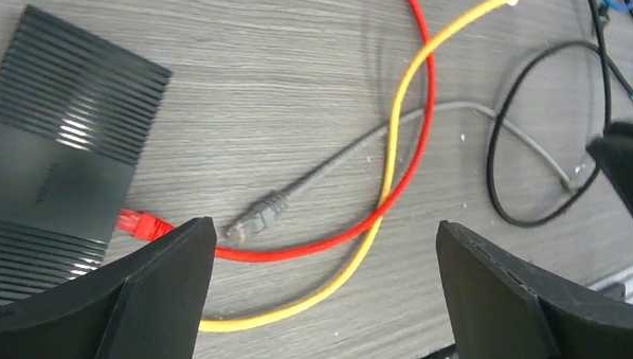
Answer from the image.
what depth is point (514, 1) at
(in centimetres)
Point (514, 1) sits 43.5 cm from the camera.
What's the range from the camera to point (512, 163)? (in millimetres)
The estimated depth of point (512, 163) from the camera is 457 mm.
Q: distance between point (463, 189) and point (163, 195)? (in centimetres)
Point (163, 195) lies at a distance from point (463, 189) of about 26.8 cm.
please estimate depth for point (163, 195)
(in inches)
In camera coordinates, point (163, 195) has a depth of 10.1 in.
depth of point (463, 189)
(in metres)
Looking through the camera, point (463, 189) is about 0.412 m away.
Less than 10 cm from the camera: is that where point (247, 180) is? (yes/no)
No.
